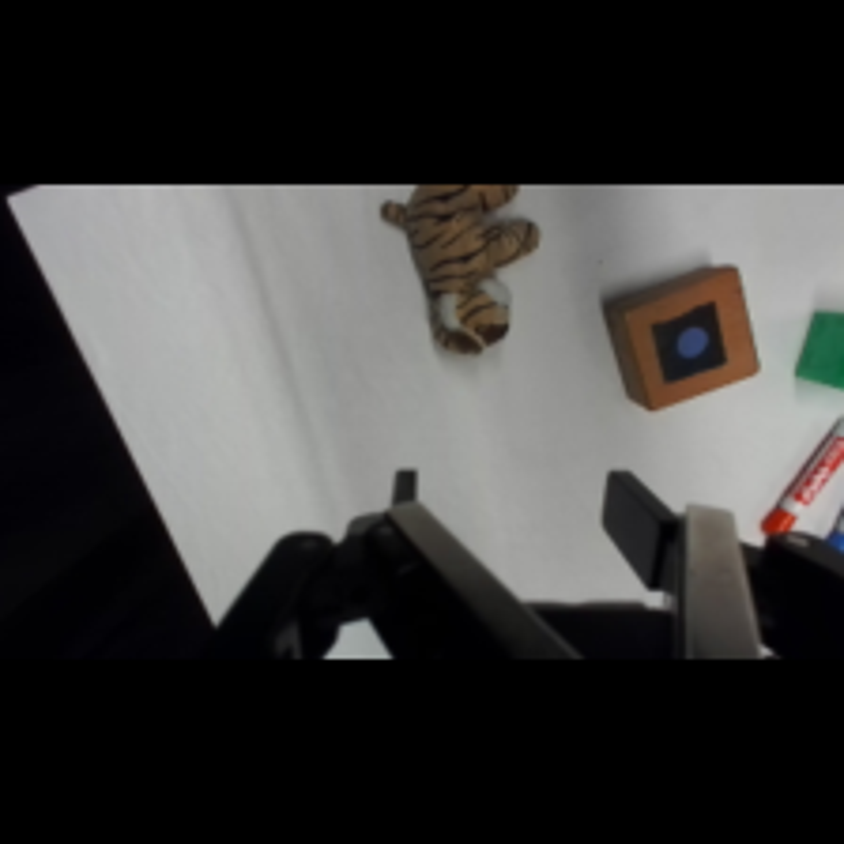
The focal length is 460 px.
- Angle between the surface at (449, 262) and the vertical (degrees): 65
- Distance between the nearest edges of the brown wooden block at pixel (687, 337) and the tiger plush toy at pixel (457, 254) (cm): 7.3
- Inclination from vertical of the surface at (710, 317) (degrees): 89
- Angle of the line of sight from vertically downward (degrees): 16
